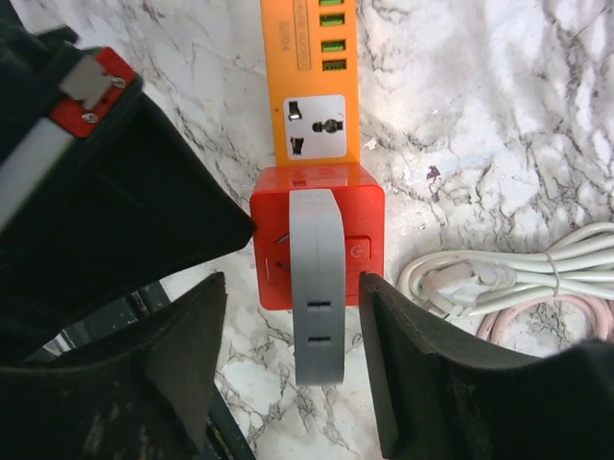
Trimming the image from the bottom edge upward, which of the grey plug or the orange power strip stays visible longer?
the orange power strip

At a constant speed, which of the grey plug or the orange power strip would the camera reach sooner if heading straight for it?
the grey plug

